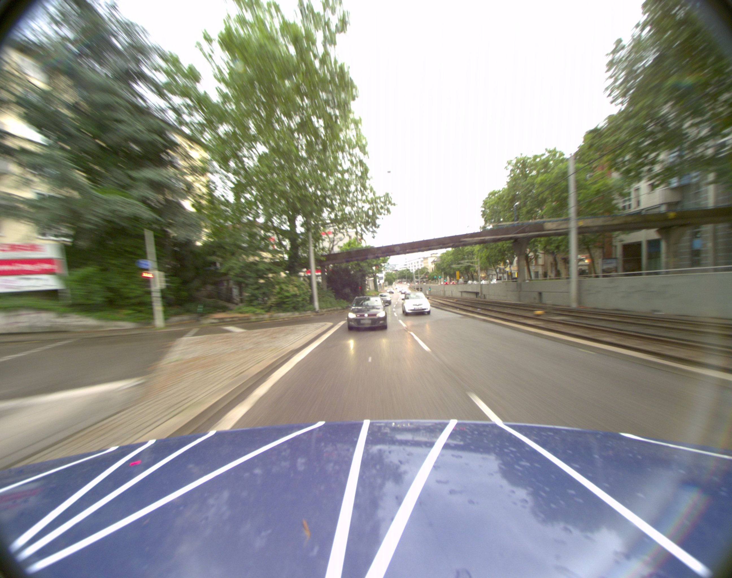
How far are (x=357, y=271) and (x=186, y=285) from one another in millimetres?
20842

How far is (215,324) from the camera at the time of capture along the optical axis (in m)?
14.7

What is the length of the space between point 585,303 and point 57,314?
93.5 feet

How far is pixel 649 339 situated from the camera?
7.95 m

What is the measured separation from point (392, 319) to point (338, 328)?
5.02 meters

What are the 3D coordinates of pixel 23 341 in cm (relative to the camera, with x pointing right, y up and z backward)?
(-1404, -203, -1050)

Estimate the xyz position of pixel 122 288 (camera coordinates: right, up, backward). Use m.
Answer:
(-13.37, 0.16, -14.03)

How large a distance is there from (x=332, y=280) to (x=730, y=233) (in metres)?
36.6

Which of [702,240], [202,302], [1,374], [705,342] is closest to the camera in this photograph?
[1,374]

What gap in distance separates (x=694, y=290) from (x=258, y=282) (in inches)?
836

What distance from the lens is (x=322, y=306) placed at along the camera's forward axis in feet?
71.3

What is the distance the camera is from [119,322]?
43.4 feet

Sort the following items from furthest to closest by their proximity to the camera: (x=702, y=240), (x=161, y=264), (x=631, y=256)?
1. (x=631, y=256)
2. (x=702, y=240)
3. (x=161, y=264)

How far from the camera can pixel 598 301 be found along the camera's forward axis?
49.6 feet

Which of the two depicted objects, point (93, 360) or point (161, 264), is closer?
point (93, 360)

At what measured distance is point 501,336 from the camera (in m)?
8.88

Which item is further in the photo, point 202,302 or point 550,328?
point 202,302

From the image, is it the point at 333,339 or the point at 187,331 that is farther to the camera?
the point at 187,331

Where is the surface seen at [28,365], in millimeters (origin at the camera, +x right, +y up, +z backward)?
(-9228, -1990, -7005)

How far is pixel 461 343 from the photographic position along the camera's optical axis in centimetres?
796

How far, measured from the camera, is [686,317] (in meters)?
10.6

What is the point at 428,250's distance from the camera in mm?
24151

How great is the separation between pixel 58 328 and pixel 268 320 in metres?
9.29
